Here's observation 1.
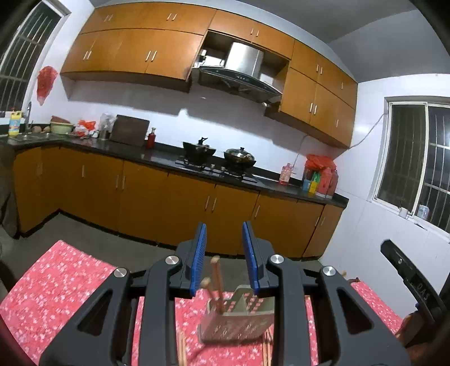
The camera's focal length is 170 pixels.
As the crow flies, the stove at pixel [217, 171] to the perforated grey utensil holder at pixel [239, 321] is 4.2 ft.
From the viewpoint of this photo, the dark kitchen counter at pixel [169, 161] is 4.6 ft away.
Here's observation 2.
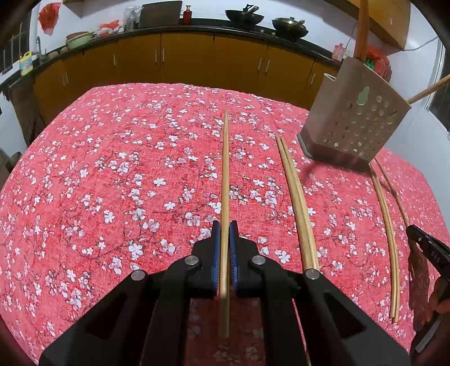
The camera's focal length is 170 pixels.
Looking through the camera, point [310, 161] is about 0.7 ft away.
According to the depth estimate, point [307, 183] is 0.6 ft from the camera.
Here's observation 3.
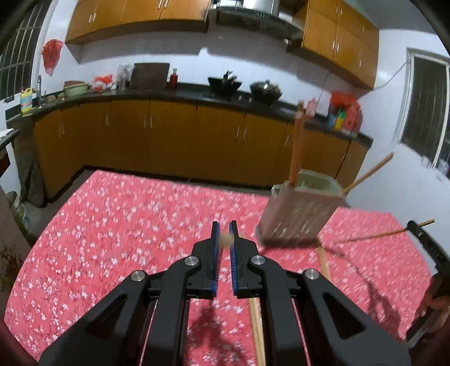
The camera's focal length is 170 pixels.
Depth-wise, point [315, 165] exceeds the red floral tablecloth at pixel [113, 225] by 4.3 ft.
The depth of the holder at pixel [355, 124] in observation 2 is 0.5 ft.
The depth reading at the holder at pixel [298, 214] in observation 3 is 0.9 ft.
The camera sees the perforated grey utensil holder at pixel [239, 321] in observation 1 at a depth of 0.7 ft.
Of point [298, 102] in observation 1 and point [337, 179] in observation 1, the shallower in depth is point [298, 102] in observation 1.
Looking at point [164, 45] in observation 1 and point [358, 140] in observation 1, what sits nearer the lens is point [164, 45] in observation 1.
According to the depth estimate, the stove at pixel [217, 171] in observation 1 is 4.8 ft from the camera.
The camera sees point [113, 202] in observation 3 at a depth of 1.1 ft.
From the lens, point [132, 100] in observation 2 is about 0.8 ft away.
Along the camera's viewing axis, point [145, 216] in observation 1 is 4.3 ft out.
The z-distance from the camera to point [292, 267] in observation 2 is 0.4 ft.
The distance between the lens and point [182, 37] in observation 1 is 3.9 ft.
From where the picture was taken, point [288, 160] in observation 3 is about 5.0 ft away.
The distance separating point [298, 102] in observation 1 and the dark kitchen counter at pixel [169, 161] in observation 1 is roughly 4.5 ft.
